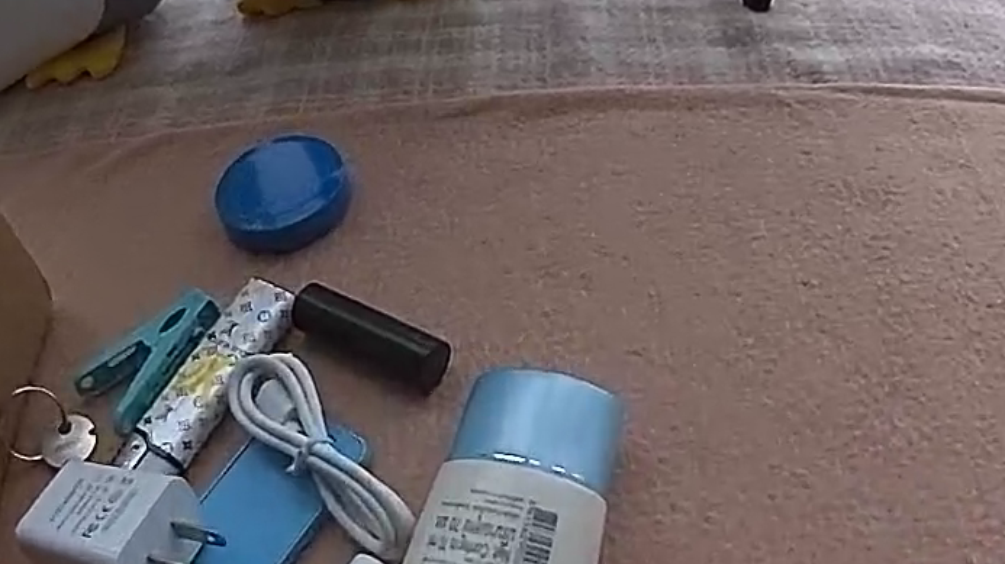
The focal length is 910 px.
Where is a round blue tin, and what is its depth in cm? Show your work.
Position in the image: (284, 193)
Opposite edges: (220, 224), (345, 162)
Apparent size = sqrt((345 - 220)^2 + (224 - 162)^2) = 140 px
Actual size ≈ 4.8 cm
Depth = focal length * actual size / apparent size = 910 * 4.8 / 140 = 31.2 cm
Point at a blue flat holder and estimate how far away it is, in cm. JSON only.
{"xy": [260, 508], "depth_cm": 24.0}
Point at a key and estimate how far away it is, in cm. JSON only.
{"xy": [57, 435], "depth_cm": 26.2}
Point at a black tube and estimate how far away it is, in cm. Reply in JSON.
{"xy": [376, 334], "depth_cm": 26.1}
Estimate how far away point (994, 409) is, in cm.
24.4
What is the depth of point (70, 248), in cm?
31.5
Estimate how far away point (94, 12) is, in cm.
37.7
